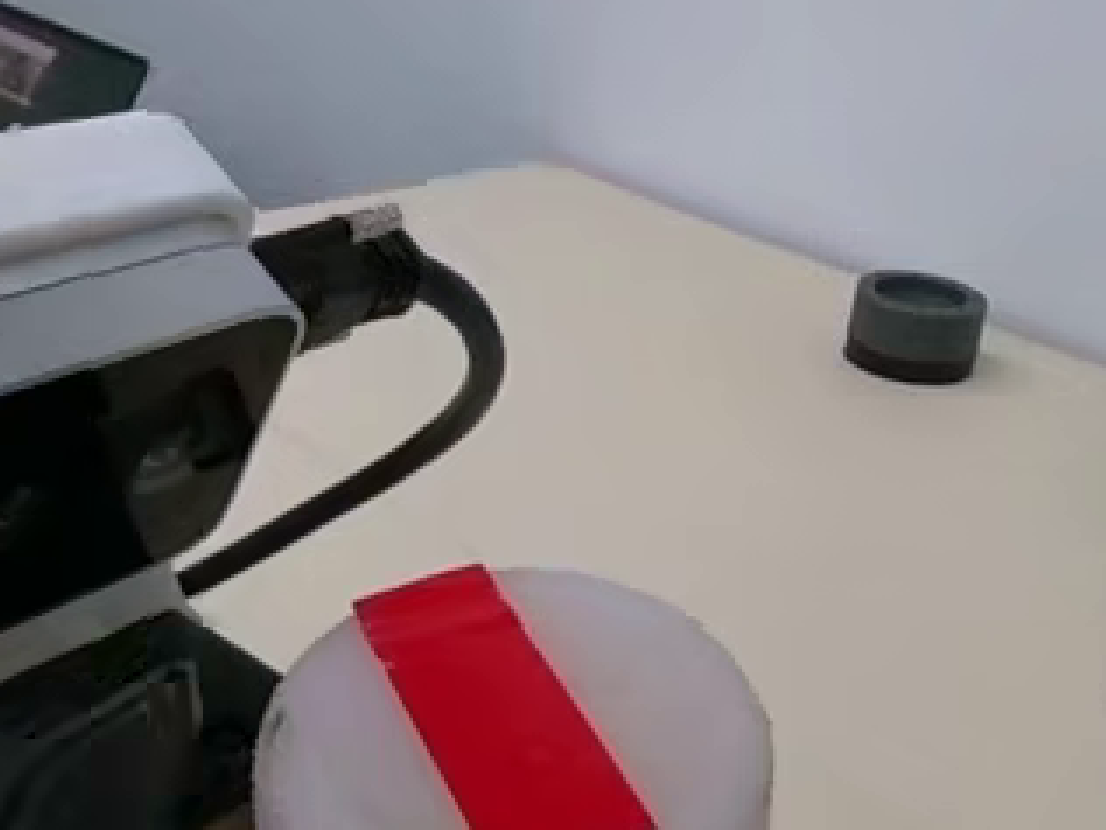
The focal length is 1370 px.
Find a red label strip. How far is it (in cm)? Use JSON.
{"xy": [544, 796], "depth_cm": 9.8}
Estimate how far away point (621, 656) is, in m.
0.108
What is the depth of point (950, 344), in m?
0.644
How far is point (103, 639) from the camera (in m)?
0.162
